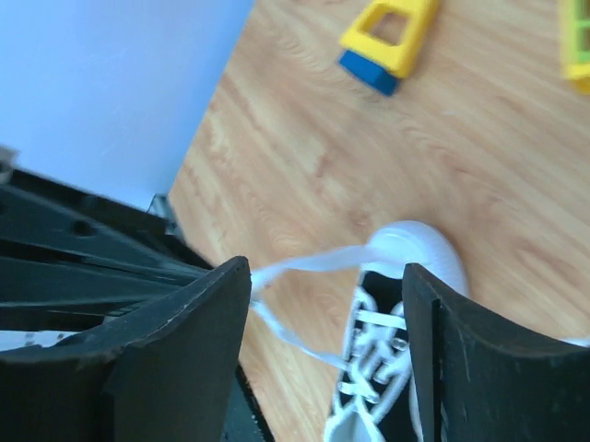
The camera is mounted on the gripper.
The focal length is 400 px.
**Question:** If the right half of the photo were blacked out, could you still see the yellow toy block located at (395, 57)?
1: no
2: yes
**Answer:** 1

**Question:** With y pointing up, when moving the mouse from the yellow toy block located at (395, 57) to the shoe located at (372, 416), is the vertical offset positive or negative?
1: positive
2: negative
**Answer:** 2

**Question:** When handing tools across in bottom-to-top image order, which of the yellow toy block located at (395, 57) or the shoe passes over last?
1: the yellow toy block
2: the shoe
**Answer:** 1

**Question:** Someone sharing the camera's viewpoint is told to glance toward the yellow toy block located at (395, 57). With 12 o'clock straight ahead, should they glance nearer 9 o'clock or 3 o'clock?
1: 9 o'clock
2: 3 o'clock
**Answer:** 2

